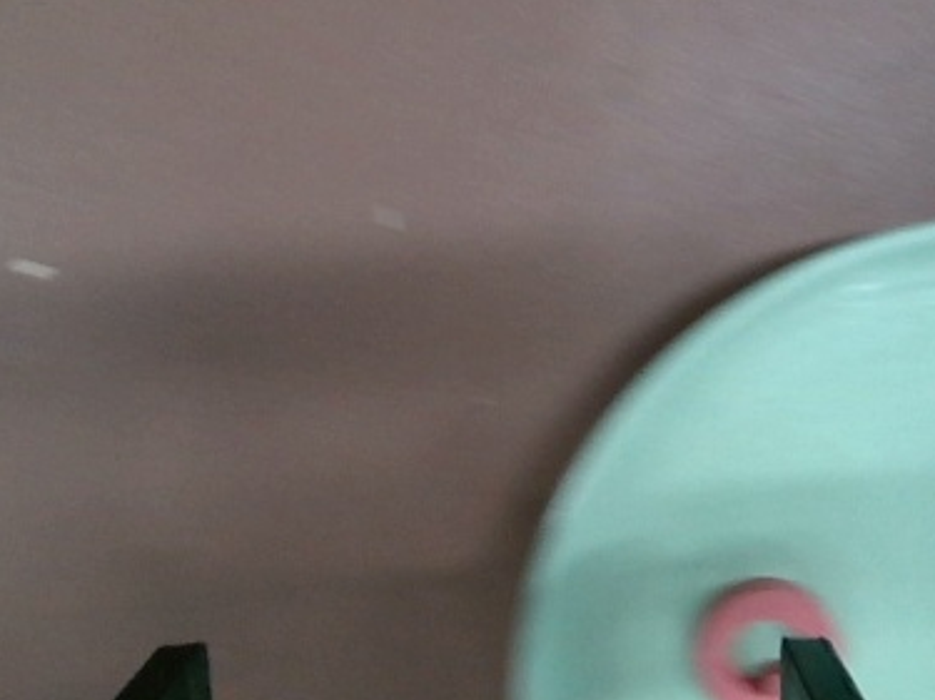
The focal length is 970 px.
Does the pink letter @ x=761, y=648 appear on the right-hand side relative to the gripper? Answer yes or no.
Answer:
yes
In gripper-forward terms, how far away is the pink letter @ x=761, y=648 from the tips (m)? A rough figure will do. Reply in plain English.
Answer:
Measured along the approach axis, the fingertips are short of the pink letter @ x=761, y=648 by 0.05 m.
